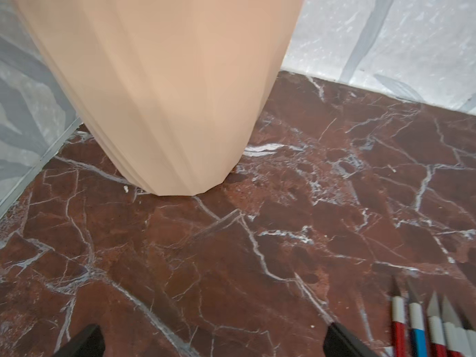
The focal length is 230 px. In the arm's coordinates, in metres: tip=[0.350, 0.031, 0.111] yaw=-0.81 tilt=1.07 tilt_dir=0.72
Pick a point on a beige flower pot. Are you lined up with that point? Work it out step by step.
Beige flower pot: pixel (163, 88)
Spot straight below the gripper: (204, 351)
Offset right in the picture: about -0.029 m
Offset up in the picture: about 0.105 m
Picture right, in the arm's axes = (cos(yaw), sin(yaw)) = (cos(-0.81), sin(-0.81)) = (0.689, -0.724)
Picture up, in the arm's axes = (-sin(yaw), cos(yaw)) = (0.724, 0.689)
Move = offset right * picture right + offset up * picture up = -0.029 * (0.689, -0.724) + 0.105 * (0.724, 0.689) = (0.056, 0.093) m
Goal = tip + move = (0.350, 0.031) + (0.056, 0.093) = (0.406, 0.124) m
Distance to move = sqrt(0.056^2 + 0.093^2) = 0.109 m
Lined up (within 0.02 m)? 0.109 >= 0.02, so no
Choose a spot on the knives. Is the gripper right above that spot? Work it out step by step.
Knives: pixel (441, 356)
Spot straight below the gripper: (204, 351)
Offset right in the picture: about 0.189 m
Offset up in the picture: about -0.005 m
Picture right, in the arm's axes = (cos(yaw), sin(yaw)) = (cos(-0.81), sin(-0.81)) = (0.689, -0.724)
Picture up, in the arm's axes = (-sin(yaw), cos(yaw)) = (0.724, 0.689)
Move = offset right * picture right + offset up * picture up = 0.189 * (0.689, -0.724) + (-0.005) * (0.724, 0.689) = (0.127, -0.140) m
Goal = tip + move = (0.350, 0.031) + (0.127, -0.140) = (0.477, -0.109) m
Distance to move = sqrt(0.127^2 + (-0.140)^2) = 0.189 m
Lined up (within 0.02 m)? 0.189 >= 0.02, so no
